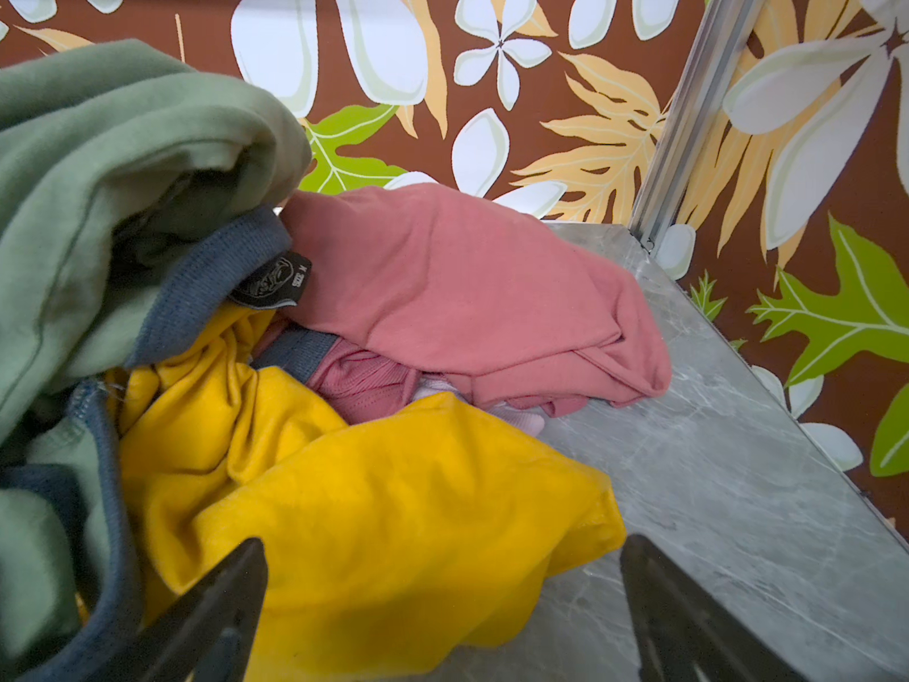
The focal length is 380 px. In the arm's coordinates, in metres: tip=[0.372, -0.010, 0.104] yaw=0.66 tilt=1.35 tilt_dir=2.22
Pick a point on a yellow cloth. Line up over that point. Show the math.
Yellow cloth: at (417, 517)
Spot straight below the gripper: (432, 619)
Gap right in the picture ≈ -0.005 m
Gap up in the picture ≈ 0.026 m
Picture right, in the arm's axes = (cos(yaw), sin(yaw)) = (cos(0.66), sin(0.66)) = (0.790, 0.613)
Picture up, in the arm's axes = (-sin(yaw), cos(yaw)) = (-0.613, 0.790)
Move = gap right * picture right + gap up * picture up = -0.005 * (0.790, 0.613) + 0.026 * (-0.613, 0.790) = (-0.020, 0.017) m
Target = tip + move = (0.372, -0.010) + (-0.020, 0.017) = (0.352, 0.007) m
Length of the move = sqrt((-0.020)^2 + 0.017^2) = 0.026 m
Lined up before the move (within 0.02 m)? 0.026 >= 0.02, so no
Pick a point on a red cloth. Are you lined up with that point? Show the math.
Red cloth: at (447, 282)
Spot straight below the gripper: (432, 619)
Gap right in the picture ≈ 0.008 m
Gap up in the picture ≈ 0.156 m
Picture right, in the arm's axes = (cos(yaw), sin(yaw)) = (cos(0.66), sin(0.66)) = (0.790, 0.613)
Picture up, in the arm's axes = (-sin(yaw), cos(yaw)) = (-0.613, 0.790)
Move = gap right * picture right + gap up * picture up = 0.008 * (0.790, 0.613) + 0.156 * (-0.613, 0.790) = (-0.089, 0.128) m
Target = tip + move = (0.372, -0.010) + (-0.089, 0.128) = (0.283, 0.118) m
Length of the move = sqrt((-0.089)^2 + 0.128^2) = 0.156 m
Lined up (within 0.02 m)? 0.156 >= 0.02, so no
